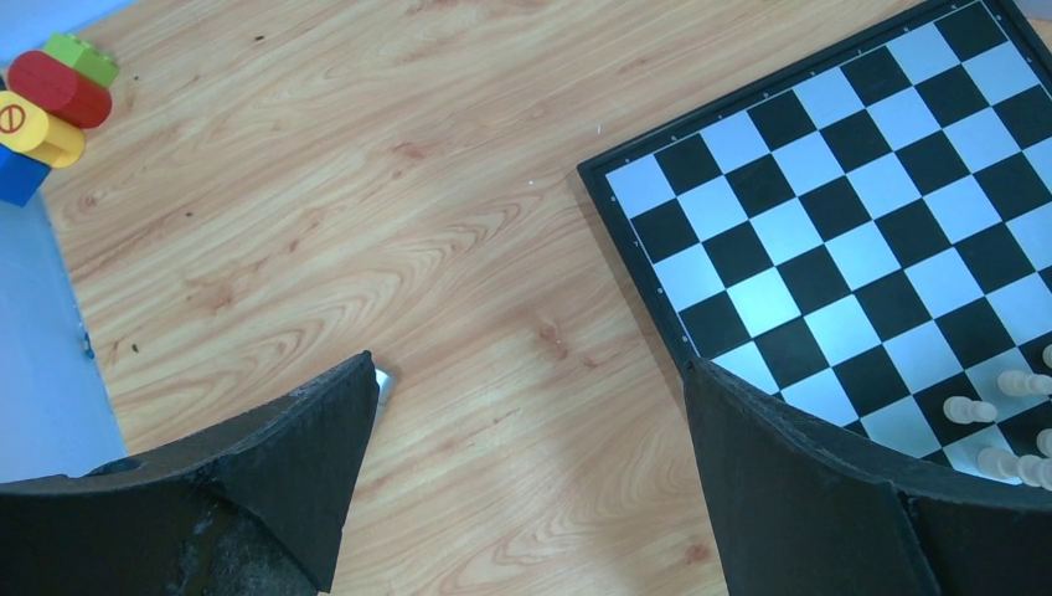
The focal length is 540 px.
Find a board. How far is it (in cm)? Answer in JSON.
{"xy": [826, 211], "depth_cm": 35.3}
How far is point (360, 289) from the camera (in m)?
0.399
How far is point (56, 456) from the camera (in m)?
0.380
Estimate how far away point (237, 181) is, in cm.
42.2
